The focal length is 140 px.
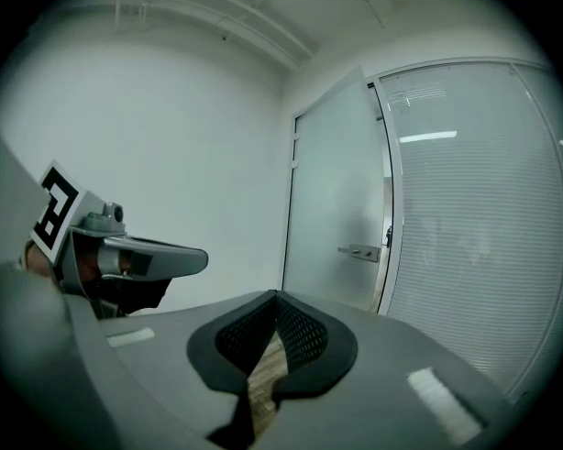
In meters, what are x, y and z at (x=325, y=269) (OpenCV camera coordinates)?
(0.332, 0.334, 0.980)

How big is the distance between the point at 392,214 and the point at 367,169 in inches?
13.28

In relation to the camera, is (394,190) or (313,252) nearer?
(394,190)

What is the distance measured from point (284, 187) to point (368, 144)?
79.9 centimetres

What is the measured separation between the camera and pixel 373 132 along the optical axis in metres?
0.739

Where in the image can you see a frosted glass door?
[337,204]

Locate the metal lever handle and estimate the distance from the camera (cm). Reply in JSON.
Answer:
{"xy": [358, 251], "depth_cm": 64.6}

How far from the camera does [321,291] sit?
3.249ft

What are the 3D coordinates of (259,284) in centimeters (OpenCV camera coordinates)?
(-21.1, 58.7, 128.9)

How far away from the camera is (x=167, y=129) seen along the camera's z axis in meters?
0.783

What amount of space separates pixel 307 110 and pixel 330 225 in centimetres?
120.3

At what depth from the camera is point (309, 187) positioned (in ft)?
3.767

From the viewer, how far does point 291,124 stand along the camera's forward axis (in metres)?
1.314

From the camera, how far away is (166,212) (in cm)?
83.1

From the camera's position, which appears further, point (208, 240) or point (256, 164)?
point (256, 164)

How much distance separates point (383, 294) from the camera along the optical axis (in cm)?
66.0

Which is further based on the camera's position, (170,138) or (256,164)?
(256,164)

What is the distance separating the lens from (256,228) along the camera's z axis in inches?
50.26

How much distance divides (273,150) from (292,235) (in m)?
0.942
